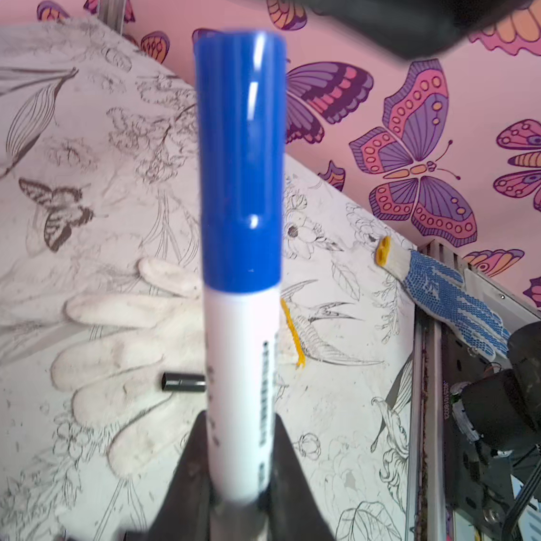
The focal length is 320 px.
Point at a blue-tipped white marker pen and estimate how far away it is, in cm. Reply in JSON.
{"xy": [240, 61], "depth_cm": 4.1}
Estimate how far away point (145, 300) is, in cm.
28.9
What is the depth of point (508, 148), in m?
0.471
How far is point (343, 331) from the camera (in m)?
0.370
